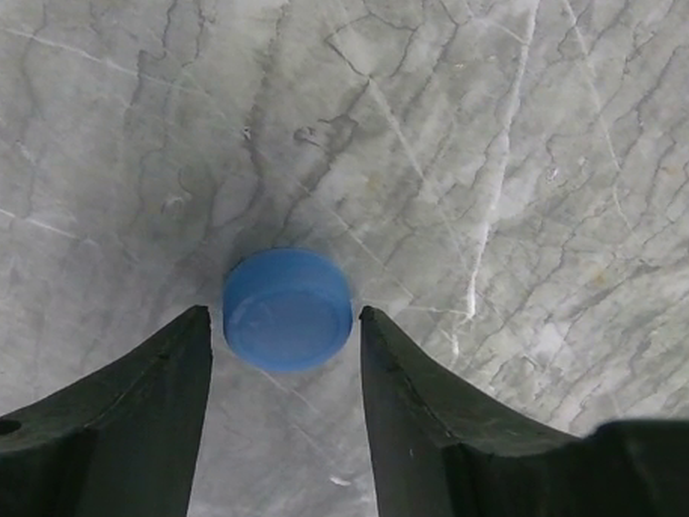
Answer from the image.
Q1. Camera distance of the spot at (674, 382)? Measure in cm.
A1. 20

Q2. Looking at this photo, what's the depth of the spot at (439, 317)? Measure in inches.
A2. 7

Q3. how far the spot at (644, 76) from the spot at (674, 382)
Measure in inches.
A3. 5

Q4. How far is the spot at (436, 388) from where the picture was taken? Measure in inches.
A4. 4

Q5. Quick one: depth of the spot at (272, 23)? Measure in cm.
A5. 11

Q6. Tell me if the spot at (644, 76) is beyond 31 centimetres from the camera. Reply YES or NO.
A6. NO

